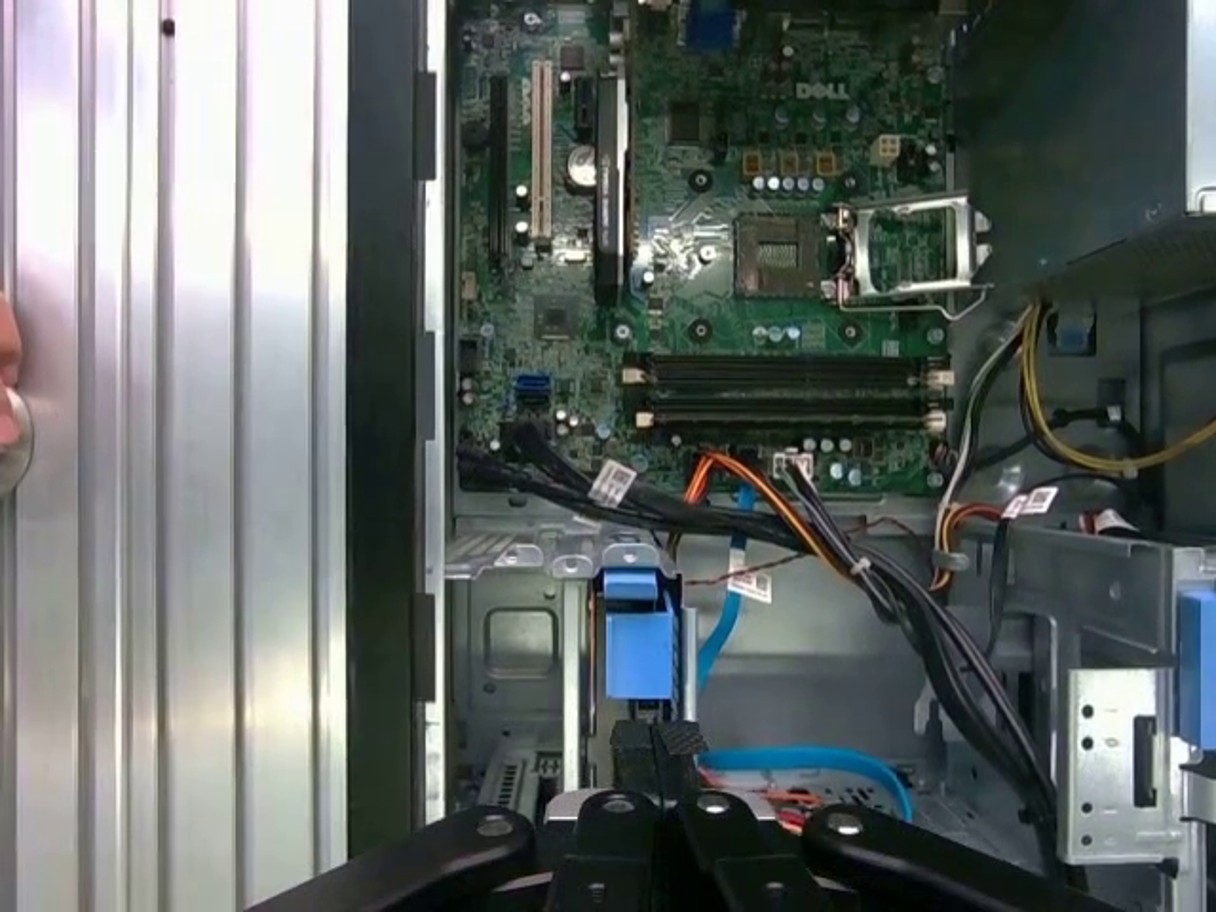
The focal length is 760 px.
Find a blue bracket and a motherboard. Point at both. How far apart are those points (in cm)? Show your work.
Blue bracket: pixel (639, 650), depth ≈ 23.3 cm
Motherboard: pixel (660, 156), depth ≈ 37.5 cm
Difference across the image ≈ 21.3 cm
Depth difference = 37.5 − 23.3 = 14.2 cm
Distance = √(difference across the image² + depth difference²) = √(21.3² + 14.2²) = 25.6 cm
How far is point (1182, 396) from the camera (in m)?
0.365
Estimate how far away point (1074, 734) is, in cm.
23.2
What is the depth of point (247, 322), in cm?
38.9
